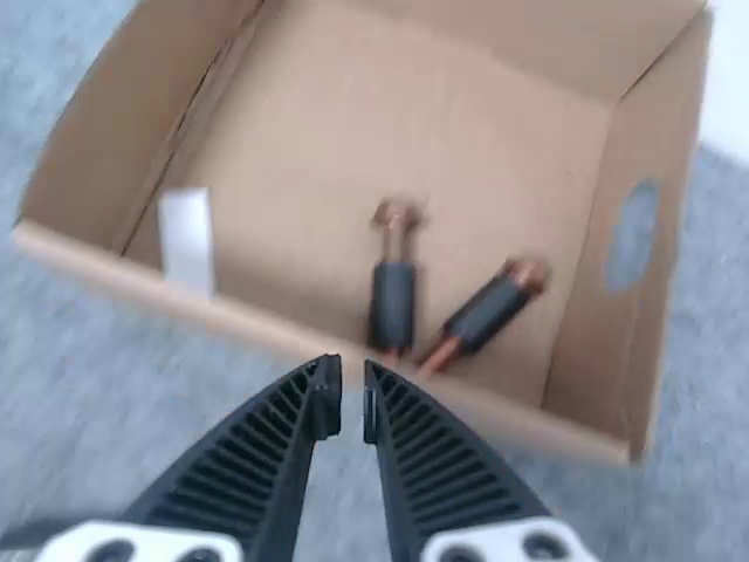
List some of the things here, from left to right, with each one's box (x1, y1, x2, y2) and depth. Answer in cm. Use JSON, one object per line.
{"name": "cardboard box", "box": [15, 0, 710, 462], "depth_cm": 26.1}
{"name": "white plastic strip", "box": [158, 189, 215, 296], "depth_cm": 21.8}
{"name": "black and copper tool", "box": [367, 197, 422, 362], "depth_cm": 20.6}
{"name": "black and copper tool", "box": [418, 256, 550, 376], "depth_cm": 21.6}

